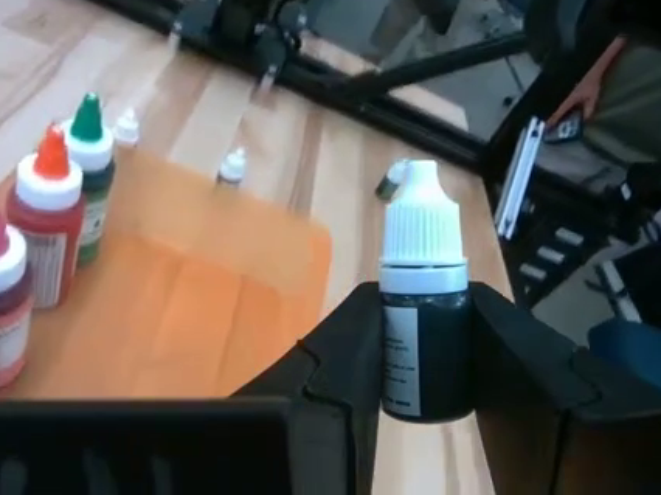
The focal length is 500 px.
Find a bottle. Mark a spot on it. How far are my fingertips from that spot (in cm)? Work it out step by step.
Where the fingertips would meet: at (429, 308), depth ≈ 11.0 cm
Bottle: at (425, 264), depth ≈ 9.4 cm
Ahead = object depth - fingertip depth = 9.4 - 11.0 = -1.6 cm
Right of the fingertips ≈ -0.2 cm
Down from the fingertips ≈ -1.1 cm
Straight-line distance = √(ahead² + right² + down²) = √((-1.6)² + (-0.2)² + (-1.1)²) = 2.0 cm
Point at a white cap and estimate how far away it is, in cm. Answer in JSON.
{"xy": [235, 162], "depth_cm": 40.2}
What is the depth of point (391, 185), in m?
0.533
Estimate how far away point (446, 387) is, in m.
0.093
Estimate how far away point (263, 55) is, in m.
0.575
